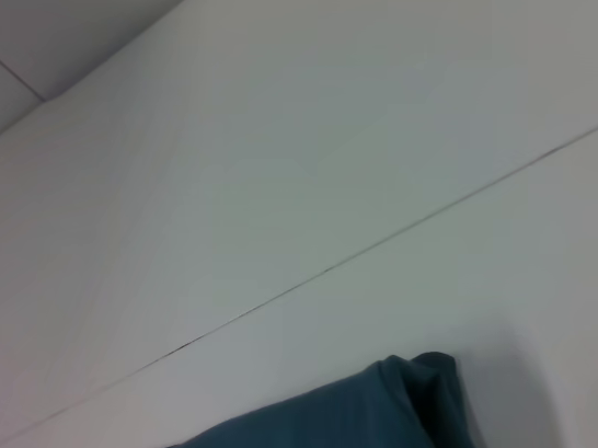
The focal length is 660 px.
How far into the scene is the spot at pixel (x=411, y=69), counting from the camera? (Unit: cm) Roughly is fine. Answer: About 46 centimetres.
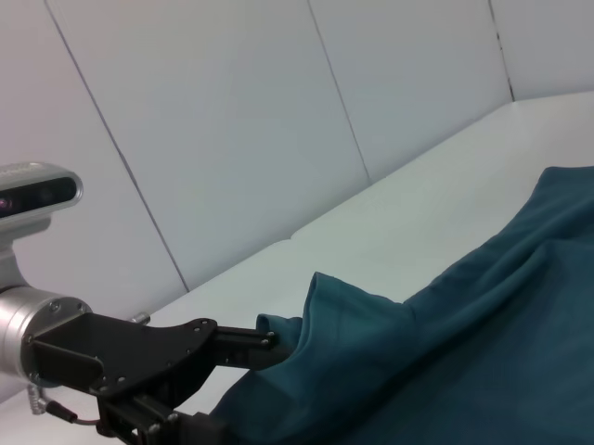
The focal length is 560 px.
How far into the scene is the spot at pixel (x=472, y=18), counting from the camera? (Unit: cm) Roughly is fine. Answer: About 112 centimetres.
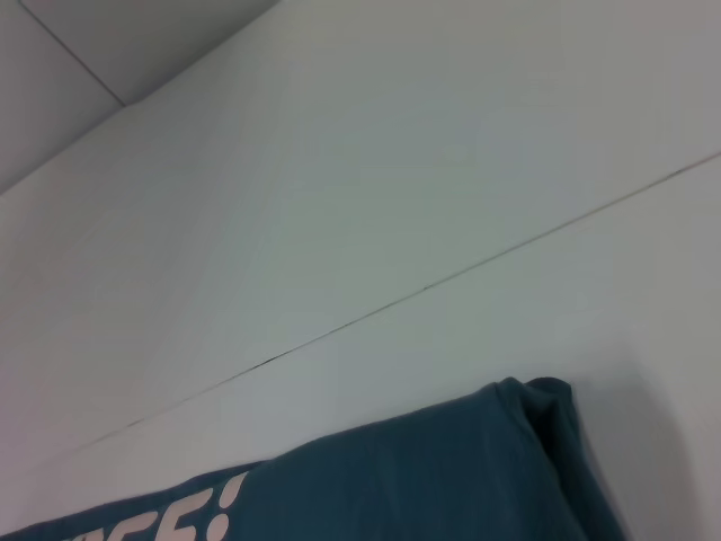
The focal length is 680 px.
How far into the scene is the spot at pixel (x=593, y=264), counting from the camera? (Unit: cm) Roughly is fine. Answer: About 32 centimetres.
